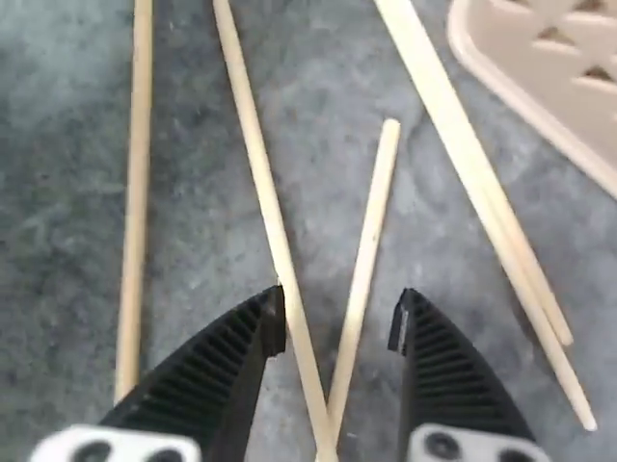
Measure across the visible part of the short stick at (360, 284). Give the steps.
Actual span ≈ 10.8 cm
Opposite edges: (331, 435), (393, 120)
Span in the image = √((393 − 331)² + (435 − 120)²) = 321 px
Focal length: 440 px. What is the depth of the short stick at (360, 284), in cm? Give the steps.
Depth = focal length × actual span ÷ span in the image = 440 × 10.8 ÷ 321 = 14.8 cm
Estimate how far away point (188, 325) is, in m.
0.147
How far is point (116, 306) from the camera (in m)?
0.146
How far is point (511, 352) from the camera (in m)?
0.151
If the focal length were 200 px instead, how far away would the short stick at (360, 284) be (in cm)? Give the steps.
Depth = focal length × actual span ÷ span in the image = 200 × 10.8 ÷ 321 = 6.7 cm
